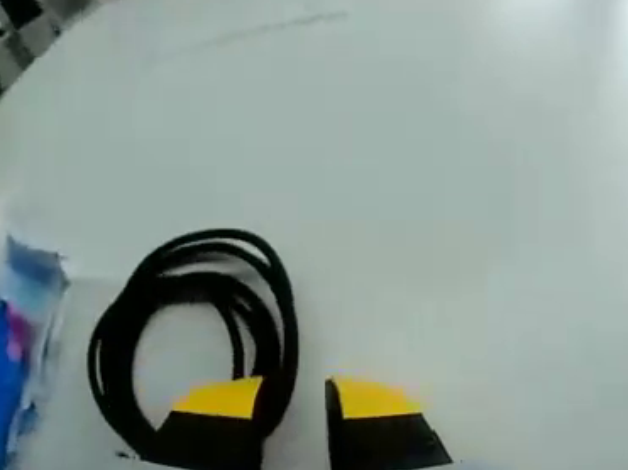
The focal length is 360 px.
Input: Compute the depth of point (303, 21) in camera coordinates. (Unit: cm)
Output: about 32.1 centimeters
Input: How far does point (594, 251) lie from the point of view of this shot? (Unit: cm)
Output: about 13.6 centimeters
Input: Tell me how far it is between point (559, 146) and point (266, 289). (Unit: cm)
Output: about 18.5 centimeters
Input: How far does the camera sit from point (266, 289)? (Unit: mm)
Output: about 162 millimeters
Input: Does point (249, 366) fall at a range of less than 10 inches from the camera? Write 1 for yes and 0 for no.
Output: 1
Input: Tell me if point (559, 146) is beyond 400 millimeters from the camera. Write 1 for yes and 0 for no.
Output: 0
